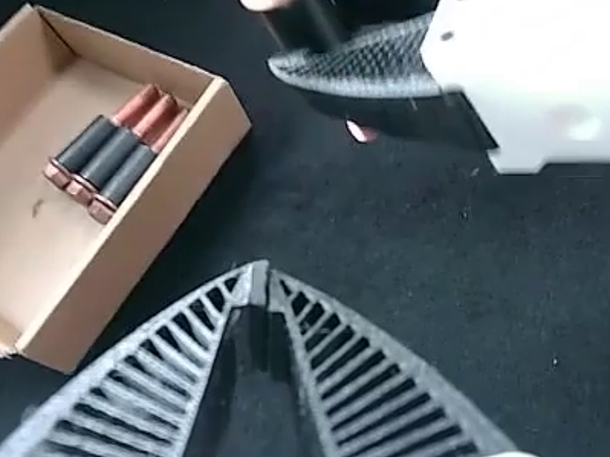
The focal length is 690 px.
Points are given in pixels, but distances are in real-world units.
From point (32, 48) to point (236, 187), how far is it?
0.138 meters

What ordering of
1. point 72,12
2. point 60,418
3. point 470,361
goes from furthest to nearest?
point 72,12, point 470,361, point 60,418

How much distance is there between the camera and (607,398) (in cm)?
26.1

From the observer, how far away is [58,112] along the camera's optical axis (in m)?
0.363

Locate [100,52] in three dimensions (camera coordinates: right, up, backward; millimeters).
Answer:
(-106, 91, -356)

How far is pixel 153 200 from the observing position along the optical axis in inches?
11.67

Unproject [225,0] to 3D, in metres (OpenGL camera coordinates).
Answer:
(-0.046, 0.131, -0.392)

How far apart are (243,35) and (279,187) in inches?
4.01

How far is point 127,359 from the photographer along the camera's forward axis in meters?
0.100

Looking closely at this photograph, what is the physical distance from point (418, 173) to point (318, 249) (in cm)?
5.8

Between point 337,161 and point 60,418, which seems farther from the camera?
point 337,161

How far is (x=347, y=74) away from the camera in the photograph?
0.159 meters

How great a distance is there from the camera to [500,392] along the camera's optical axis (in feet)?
0.890

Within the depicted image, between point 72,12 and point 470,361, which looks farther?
point 72,12

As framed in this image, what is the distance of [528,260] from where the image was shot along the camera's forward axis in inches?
11.53

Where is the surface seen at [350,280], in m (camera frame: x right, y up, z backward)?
(0.020, -0.022, -0.301)

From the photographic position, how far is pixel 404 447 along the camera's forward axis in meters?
0.084

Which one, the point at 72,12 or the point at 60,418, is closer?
the point at 60,418

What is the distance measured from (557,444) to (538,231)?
0.086m

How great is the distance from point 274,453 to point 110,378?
0.620 ft

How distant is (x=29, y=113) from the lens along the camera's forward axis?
36.7cm

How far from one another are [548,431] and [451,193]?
0.346ft

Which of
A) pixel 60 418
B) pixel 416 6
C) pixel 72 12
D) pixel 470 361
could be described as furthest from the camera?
pixel 72 12
